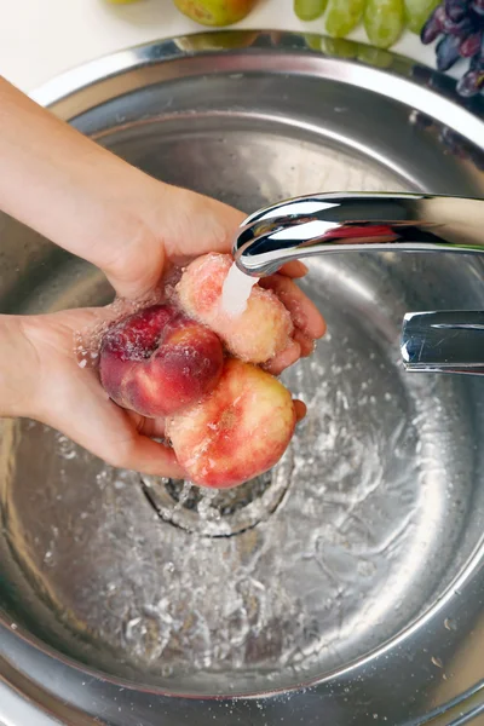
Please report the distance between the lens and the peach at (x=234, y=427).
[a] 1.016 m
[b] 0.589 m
[b]
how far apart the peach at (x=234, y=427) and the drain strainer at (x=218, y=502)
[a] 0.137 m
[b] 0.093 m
[a]
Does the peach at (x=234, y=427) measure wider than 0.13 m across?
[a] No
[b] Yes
[a]
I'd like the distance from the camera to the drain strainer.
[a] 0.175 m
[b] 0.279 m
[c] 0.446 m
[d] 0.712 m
[d]
